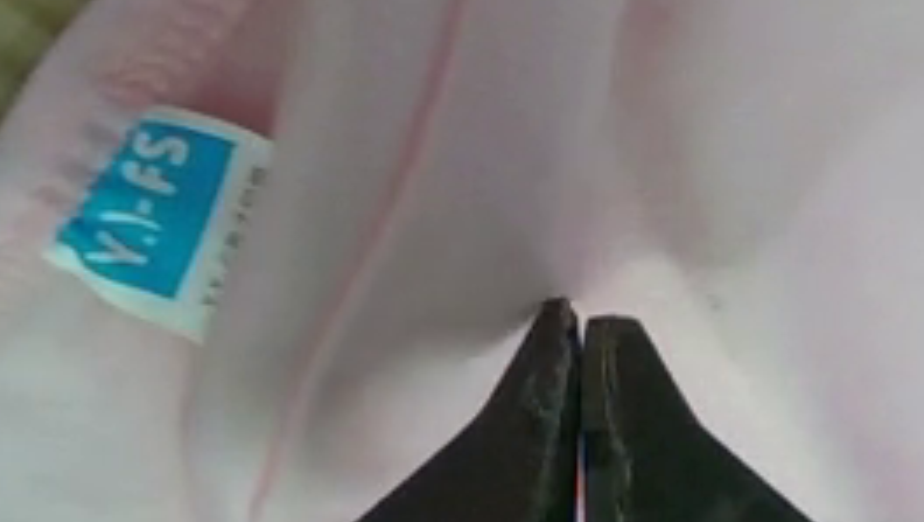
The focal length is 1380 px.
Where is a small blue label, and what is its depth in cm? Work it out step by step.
Location: (138, 229)
Endpoints: (98, 180), (207, 227)
Span in pixels = √((207 − 98)² + (227 − 180)²) = 119 px
Real span ≈ 1.2 cm
Distance from the camera = focal length × real span / span in pixels = 1380 × 1.2 / 119 = 13.9 cm
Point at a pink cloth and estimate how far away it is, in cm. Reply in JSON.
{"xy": [582, 22], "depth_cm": 13.3}
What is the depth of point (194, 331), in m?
0.156
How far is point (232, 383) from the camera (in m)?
0.150
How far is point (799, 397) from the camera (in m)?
0.191
